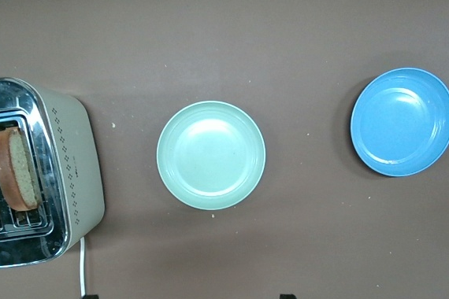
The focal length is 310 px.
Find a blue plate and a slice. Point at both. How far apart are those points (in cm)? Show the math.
Blue plate: pixel (404, 112), depth ≈ 56.9 cm
Slice: pixel (16, 182), depth ≈ 35.6 cm
Offset in the image plane ≈ 60.8 cm
Depth offset = 56.9 - 35.6 = 21.3 cm
Total distance = √(offset in the image plane² + depth offset²) = √(60.8² + 21.3²) = 64.4 cm
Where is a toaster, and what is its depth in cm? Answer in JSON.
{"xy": [12, 238], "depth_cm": 40.7}
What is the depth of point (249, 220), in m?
0.601
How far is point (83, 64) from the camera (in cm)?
54.5
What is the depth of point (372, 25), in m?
0.552
